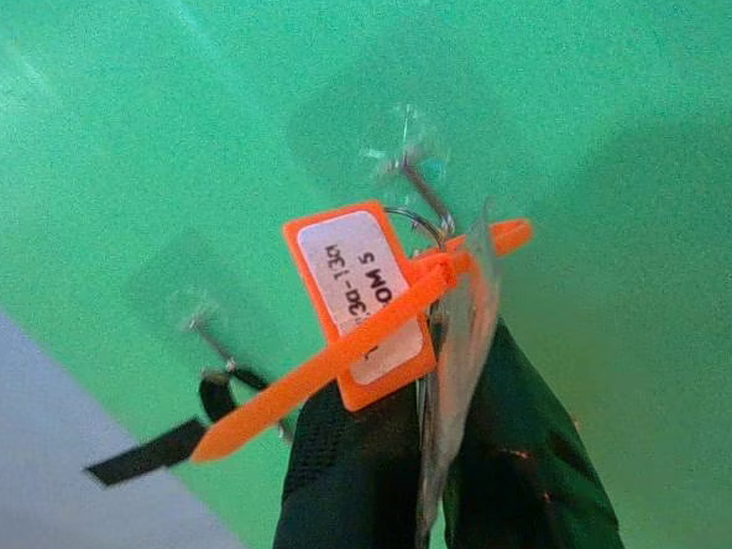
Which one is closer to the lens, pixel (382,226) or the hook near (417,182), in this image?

pixel (382,226)

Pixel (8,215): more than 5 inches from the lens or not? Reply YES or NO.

YES

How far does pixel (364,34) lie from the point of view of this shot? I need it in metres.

0.123 metres

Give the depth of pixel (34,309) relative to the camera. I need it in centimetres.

18.6 centimetres

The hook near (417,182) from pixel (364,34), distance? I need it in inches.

1.5 inches

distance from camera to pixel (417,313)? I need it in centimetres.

7.9 centimetres

